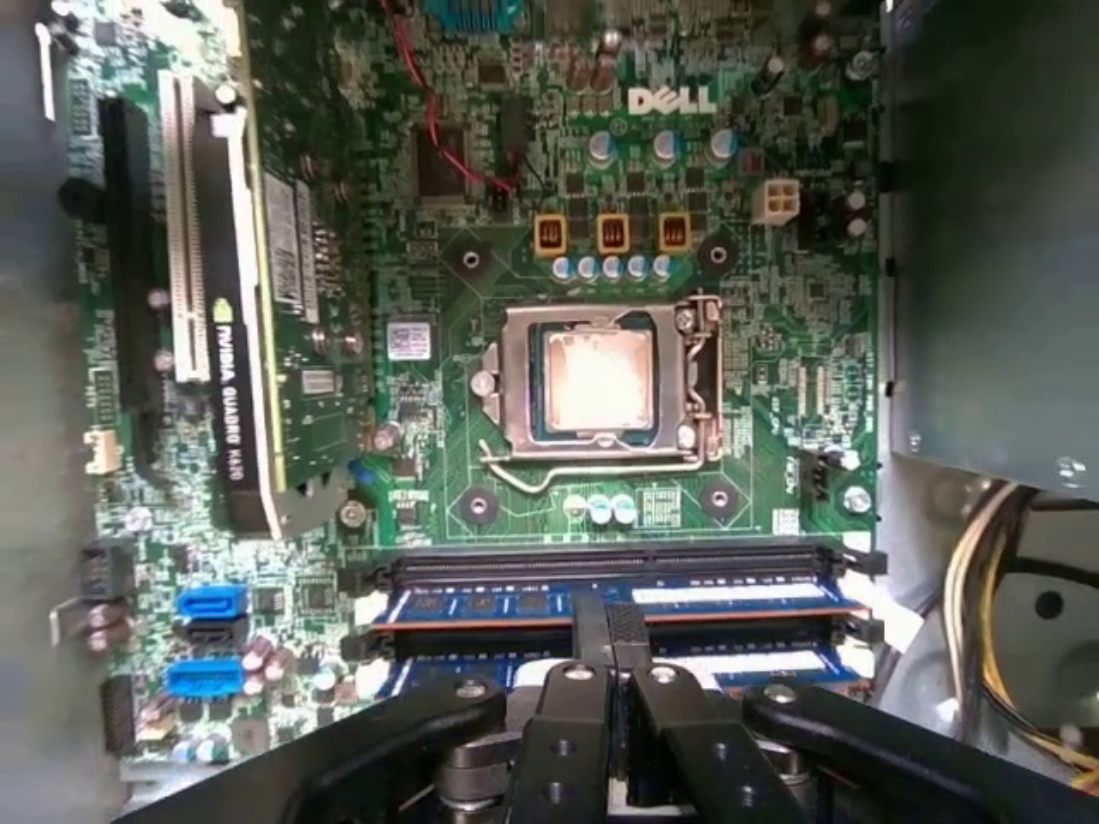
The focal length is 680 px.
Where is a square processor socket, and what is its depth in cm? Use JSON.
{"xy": [596, 369], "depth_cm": 20.3}
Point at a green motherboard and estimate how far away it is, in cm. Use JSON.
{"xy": [524, 278], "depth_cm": 20.5}
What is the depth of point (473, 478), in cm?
21.0
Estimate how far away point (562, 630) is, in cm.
18.9
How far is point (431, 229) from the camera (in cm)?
20.5
